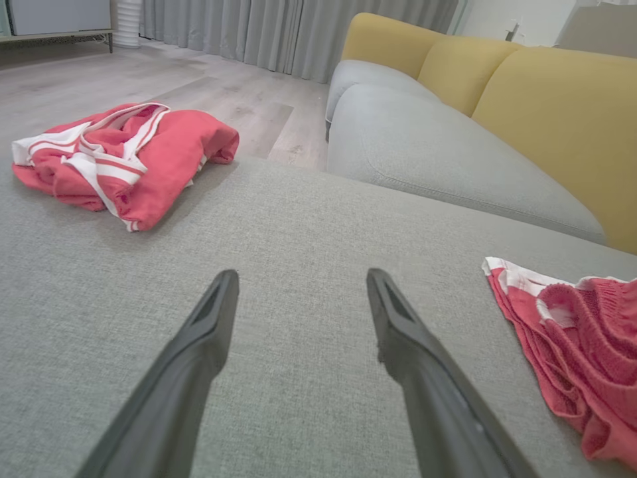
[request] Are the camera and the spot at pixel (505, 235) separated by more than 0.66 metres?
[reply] No
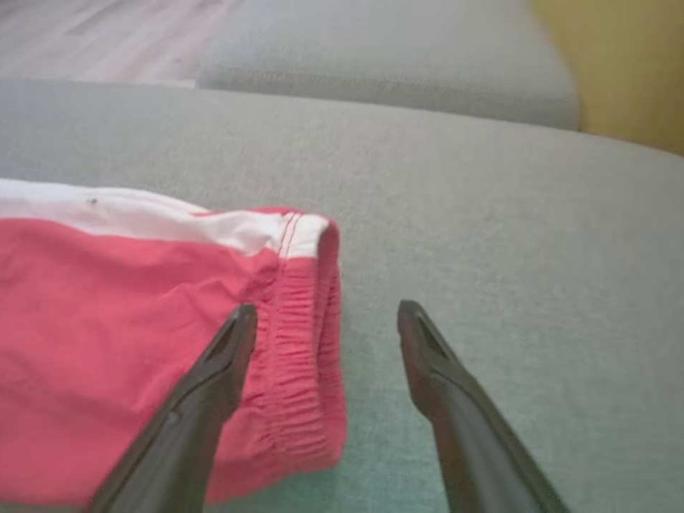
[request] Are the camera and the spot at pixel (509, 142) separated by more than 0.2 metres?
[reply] Yes
